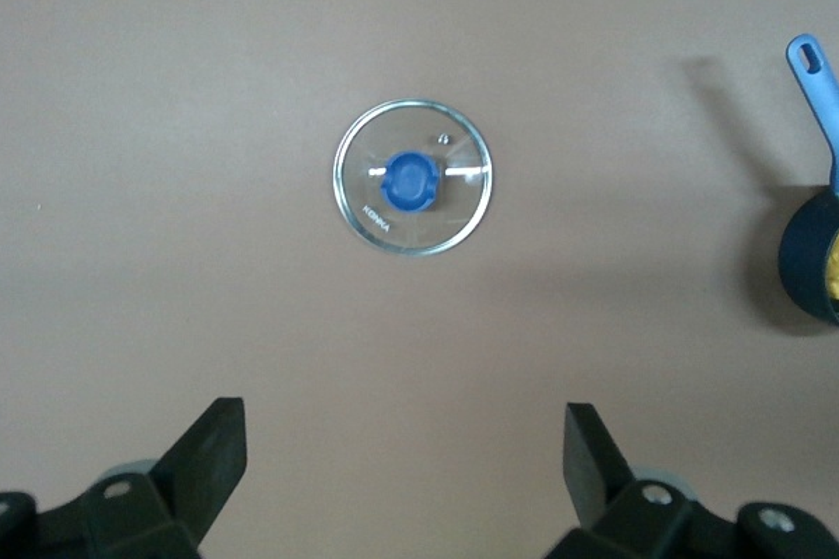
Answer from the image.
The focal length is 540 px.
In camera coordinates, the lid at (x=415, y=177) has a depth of 54.5 cm.
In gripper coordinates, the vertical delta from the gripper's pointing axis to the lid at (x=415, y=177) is 8.0 cm up.
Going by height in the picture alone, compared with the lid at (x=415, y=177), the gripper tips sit lower.
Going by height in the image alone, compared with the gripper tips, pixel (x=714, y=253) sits higher.
